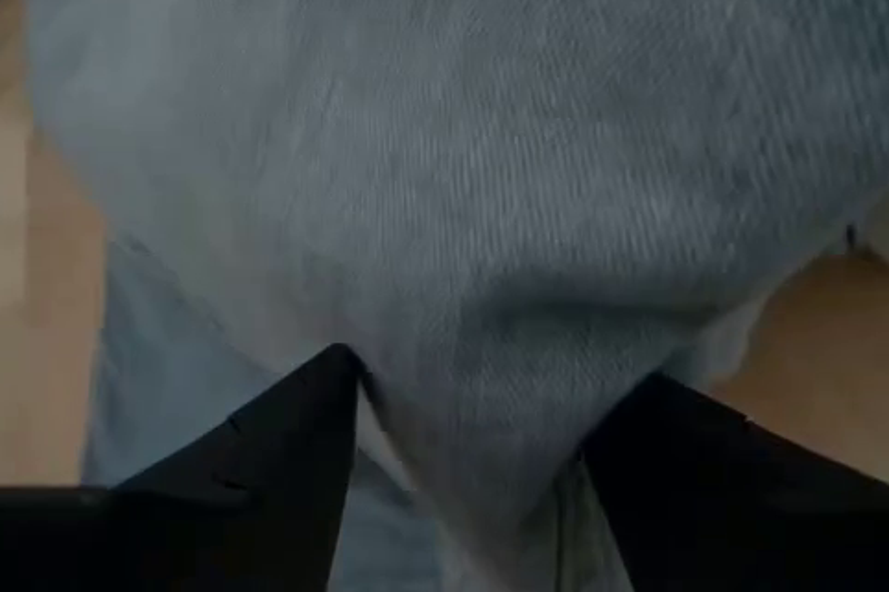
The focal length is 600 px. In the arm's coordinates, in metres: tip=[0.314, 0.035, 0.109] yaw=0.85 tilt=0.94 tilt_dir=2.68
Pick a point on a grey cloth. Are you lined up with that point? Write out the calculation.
Grey cloth: pixel (482, 152)
Going straight down, the gripper lands at: (463, 366)
Error right in the image ~ 0.013 m
Error up in the image ~ 0.018 m
Image right, in the arm's axes = (cos(yaw), sin(yaw)) = (cos(0.85), sin(0.85)) = (0.660, 0.751)
Image up, in the arm's axes = (-sin(yaw), cos(yaw)) = (-0.751, 0.660)
Move = error right * image right + error up * image up = 0.013 * (0.660, 0.751) + 0.018 * (-0.751, 0.660) = (-0.005, 0.022) m
Goal = tip + move = (0.314, 0.035) + (-0.005, 0.022) = (0.309, 0.057) m
Distance to move = sqrt((-0.005)**2 + 0.022**2) = 0.023 m
Lined up (within 0.02 m)? 0.023 >= 0.02, so no
